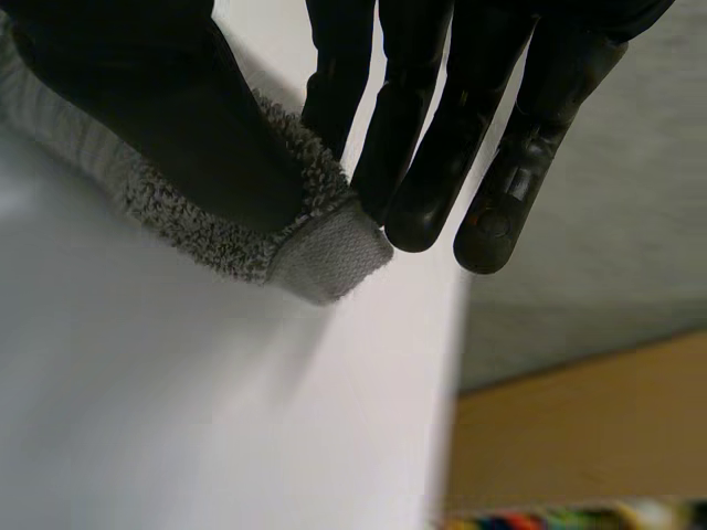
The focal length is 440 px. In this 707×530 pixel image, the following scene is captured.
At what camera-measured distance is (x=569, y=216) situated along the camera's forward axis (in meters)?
0.745

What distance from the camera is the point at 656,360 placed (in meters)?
0.826

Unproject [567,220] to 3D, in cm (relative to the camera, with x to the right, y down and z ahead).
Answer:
(37.6, -7.1, 74.9)

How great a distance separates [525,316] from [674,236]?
12.17 inches

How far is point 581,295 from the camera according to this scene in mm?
838

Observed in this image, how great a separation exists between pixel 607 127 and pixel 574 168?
0.244ft

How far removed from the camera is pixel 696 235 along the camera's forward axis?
697mm

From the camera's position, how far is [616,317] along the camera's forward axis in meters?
0.843

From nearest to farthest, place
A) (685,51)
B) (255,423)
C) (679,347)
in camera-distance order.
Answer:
(255,423) < (685,51) < (679,347)

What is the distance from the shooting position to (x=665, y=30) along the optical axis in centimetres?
55.4

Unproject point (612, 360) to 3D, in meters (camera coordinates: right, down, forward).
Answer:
(0.542, 0.205, 0.890)

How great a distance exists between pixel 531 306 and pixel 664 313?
231mm

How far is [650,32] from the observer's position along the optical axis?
1.823 feet

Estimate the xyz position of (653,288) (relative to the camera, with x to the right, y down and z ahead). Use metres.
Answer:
(0.551, 0.050, 0.782)

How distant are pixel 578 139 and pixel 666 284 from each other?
330 millimetres

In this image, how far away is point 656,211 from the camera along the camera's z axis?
2.274ft

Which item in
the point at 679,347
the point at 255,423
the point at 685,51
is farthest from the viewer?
the point at 679,347

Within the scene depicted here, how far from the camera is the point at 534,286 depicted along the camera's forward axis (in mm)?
864

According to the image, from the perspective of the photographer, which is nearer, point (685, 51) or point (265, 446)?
point (265, 446)

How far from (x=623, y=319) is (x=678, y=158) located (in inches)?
13.42

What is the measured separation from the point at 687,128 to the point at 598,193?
0.144 meters

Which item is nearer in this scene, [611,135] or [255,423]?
[255,423]

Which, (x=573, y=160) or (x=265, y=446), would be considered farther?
(x=573, y=160)
